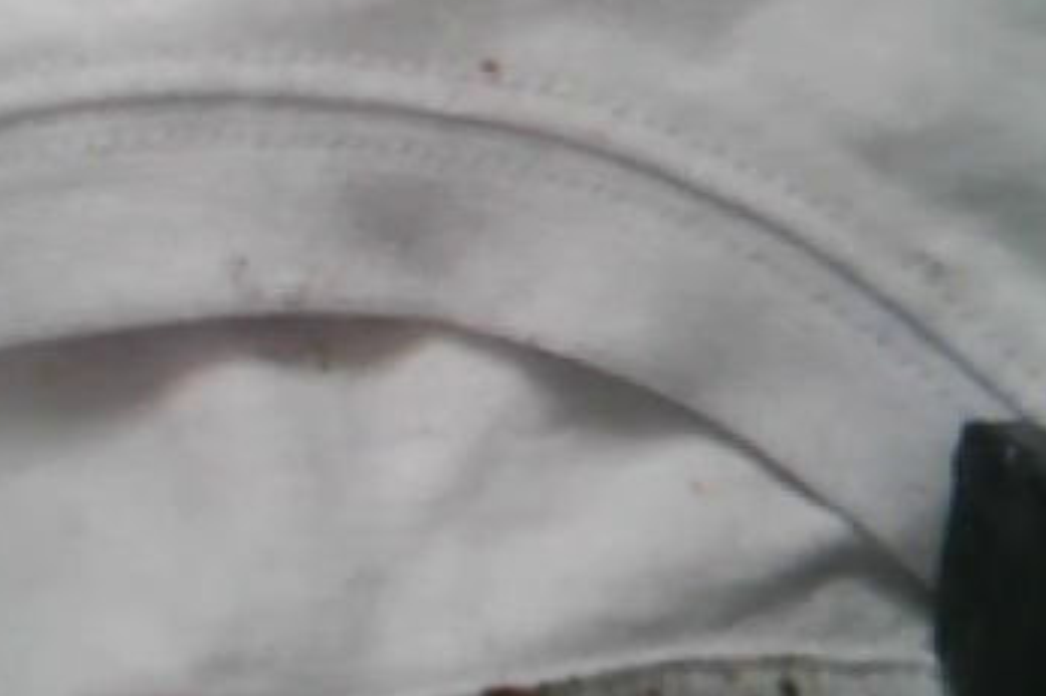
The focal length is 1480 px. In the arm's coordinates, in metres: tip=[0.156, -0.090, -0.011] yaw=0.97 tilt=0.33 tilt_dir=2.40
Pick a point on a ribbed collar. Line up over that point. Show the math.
Ribbed collar: at (290, 203)
Spot straight below the gripper: (362, 545)
Error right in the picture ≈ -0.006 m
Error up in the picture ≈ 0.028 m
Picture right, in the arm's axes = (cos(yaw), sin(yaw)) = (cos(0.97), sin(0.97)) = (0.565, 0.825)
Picture up, in the arm's axes = (-sin(yaw), cos(yaw)) = (-0.825, 0.565)
Move = error right × picture right + error up × picture up = -0.006 × (0.565, 0.825) + 0.028 × (-0.825, 0.565) = (-0.026, 0.011) m
Goal = tip + move = (0.156, -0.090) + (-0.026, 0.011) = (0.130, -0.079) m
Distance to move = √((-0.026)² + 0.011²) = 0.028 m
Lined up before the move (within 0.02 m)? 0.028 ≥ 0.02, so no
